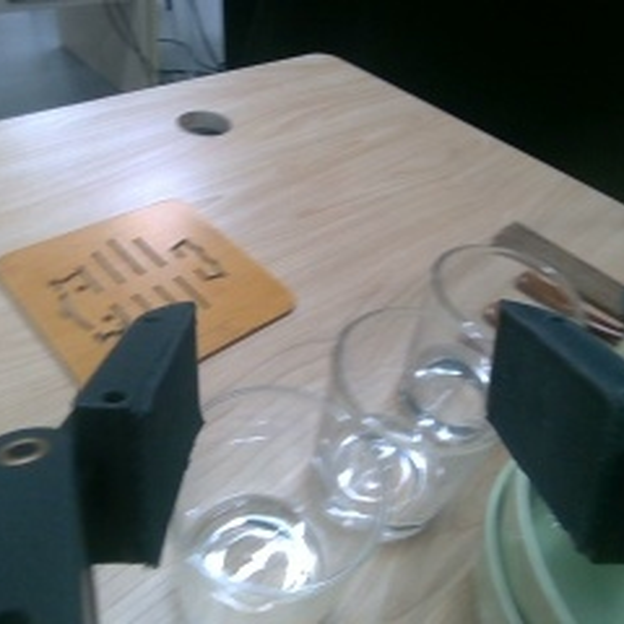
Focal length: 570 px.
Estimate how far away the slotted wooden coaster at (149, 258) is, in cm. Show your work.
True span: about 14.0 cm
Edges: (38, 328), (250, 257)
Span in pixels = sqrt((250 - 38)^2 + (328 - 257)^2) = 224 px
Distance from the camera = focal length * true span / span in pixels = 570 * 14.0 / 224 = 35.6 cm
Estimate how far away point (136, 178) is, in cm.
44.0
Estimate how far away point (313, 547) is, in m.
0.242
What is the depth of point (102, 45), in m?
1.794
